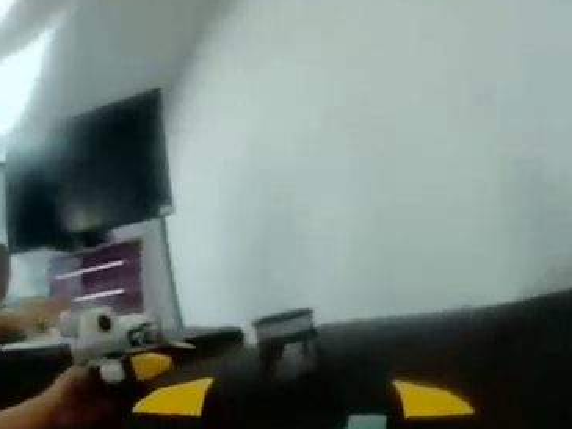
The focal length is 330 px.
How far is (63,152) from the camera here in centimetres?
86.1

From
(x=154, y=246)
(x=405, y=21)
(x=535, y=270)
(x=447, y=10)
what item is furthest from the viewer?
(x=154, y=246)

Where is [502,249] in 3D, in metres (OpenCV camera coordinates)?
(0.411, 0.062, 0.532)

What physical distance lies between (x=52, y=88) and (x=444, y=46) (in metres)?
2.08

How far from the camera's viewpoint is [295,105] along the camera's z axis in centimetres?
106.7

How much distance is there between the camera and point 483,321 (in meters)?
0.44

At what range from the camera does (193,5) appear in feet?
4.77

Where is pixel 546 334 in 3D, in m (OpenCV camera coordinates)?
(0.296, 0.133, 0.272)

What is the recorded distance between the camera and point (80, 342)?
1.123ft

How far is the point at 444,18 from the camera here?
57.3cm

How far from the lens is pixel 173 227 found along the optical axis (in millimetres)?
2607

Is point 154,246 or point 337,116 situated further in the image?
point 154,246

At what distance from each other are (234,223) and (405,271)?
3.167 ft

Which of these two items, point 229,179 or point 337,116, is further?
point 229,179

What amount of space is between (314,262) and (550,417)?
0.92m

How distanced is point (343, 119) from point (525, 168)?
1.680 feet

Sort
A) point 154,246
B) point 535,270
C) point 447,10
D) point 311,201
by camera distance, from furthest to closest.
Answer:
1. point 154,246
2. point 311,201
3. point 447,10
4. point 535,270

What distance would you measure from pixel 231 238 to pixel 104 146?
863 millimetres

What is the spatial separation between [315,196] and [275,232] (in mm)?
289

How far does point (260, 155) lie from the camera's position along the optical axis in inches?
50.37

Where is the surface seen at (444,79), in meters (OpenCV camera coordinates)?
(0.331, -0.294, 0.604)

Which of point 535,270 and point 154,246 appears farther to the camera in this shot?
point 154,246

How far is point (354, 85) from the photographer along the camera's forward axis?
830 millimetres
